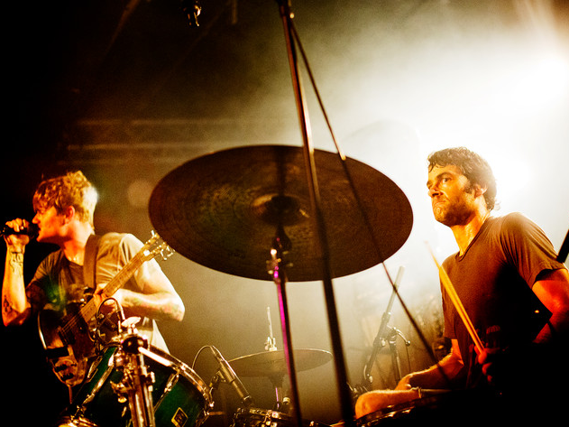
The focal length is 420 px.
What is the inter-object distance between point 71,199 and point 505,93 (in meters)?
4.65

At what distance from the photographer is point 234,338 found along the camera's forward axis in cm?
494

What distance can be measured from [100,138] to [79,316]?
8.85ft

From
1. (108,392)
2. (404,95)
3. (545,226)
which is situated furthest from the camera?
(404,95)

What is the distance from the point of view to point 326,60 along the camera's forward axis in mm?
5042

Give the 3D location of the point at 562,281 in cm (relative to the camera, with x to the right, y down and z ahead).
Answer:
(126, 31, 192)

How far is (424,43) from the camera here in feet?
15.2

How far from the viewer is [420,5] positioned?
14.5 ft

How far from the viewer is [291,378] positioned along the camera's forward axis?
1.27 metres

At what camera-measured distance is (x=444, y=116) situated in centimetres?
494

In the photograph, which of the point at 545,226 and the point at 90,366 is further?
the point at 545,226

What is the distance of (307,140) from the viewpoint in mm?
1248

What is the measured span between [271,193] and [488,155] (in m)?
3.73

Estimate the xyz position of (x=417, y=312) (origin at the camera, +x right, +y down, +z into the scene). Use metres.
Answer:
(1.67, 1.24, 5.23)

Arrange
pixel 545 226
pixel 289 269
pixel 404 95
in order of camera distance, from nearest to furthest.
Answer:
pixel 289 269, pixel 545 226, pixel 404 95

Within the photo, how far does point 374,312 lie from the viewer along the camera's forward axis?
5658 mm

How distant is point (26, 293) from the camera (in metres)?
3.96

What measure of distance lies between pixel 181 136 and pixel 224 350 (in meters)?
2.78

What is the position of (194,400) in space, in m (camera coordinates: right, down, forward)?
(-0.56, 1.16, 2.56)

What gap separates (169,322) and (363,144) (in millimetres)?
3305

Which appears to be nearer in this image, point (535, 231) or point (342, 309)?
point (535, 231)

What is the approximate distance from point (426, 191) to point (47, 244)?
450cm

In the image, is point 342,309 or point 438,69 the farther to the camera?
point 342,309
